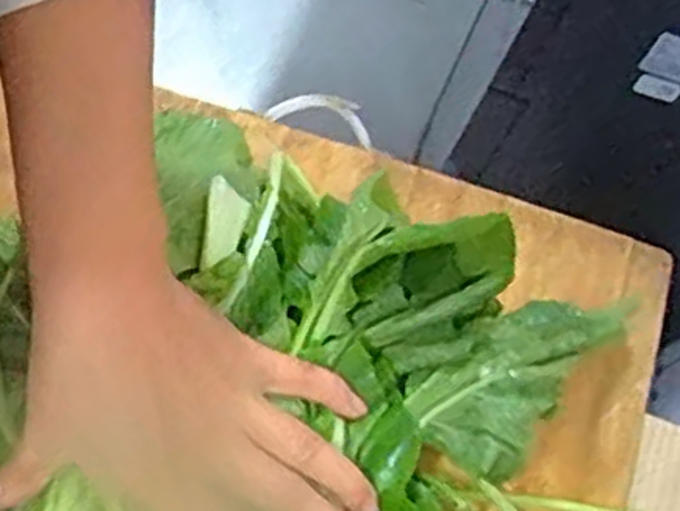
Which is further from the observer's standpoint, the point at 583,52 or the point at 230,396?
the point at 583,52

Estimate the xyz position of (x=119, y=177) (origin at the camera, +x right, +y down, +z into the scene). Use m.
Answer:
(-0.075, -0.027, 0.315)

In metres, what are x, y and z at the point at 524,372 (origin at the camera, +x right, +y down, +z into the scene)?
(0.073, 0.047, 0.381)

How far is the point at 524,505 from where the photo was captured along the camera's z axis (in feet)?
1.353

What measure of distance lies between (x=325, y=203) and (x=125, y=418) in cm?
15.3

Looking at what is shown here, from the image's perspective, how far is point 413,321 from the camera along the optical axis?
39.9 centimetres

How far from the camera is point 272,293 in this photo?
1.286 ft

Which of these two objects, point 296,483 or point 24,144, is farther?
point 296,483

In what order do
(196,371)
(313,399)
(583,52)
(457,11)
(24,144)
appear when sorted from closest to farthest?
(24,144), (196,371), (313,399), (583,52), (457,11)

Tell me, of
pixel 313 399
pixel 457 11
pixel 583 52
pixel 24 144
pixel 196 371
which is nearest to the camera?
pixel 24 144

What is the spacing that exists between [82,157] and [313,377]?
13.2 centimetres

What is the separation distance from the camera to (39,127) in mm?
302

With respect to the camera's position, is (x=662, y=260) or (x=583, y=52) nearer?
(x=662, y=260)

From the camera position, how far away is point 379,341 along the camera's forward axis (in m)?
0.394

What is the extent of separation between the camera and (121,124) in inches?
12.25

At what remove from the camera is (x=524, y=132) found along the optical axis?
795mm

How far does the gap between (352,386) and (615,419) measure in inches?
5.16

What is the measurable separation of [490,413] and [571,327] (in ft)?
0.190

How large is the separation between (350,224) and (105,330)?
0.129 m

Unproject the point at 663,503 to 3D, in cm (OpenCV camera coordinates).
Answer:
(14.9, 11.6, 44.7)

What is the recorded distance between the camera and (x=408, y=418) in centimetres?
38.5

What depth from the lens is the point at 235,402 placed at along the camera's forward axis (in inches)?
13.66

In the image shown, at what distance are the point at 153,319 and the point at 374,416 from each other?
0.357 ft
